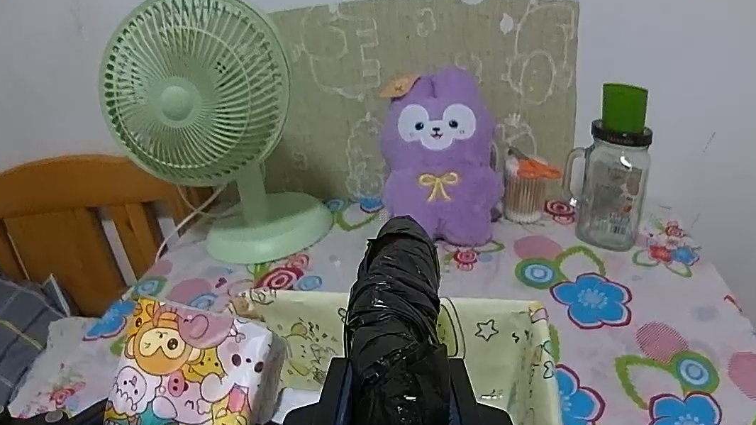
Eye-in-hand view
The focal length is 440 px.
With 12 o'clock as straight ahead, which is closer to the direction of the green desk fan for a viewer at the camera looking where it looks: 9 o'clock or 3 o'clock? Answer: 9 o'clock
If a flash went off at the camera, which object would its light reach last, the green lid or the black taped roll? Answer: the green lid
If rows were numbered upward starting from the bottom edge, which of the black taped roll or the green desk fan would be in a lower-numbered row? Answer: the black taped roll
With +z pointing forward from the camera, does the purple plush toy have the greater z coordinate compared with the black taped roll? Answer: yes
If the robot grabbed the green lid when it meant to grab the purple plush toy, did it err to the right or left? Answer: right
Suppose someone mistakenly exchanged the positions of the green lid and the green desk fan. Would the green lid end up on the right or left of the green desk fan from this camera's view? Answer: left
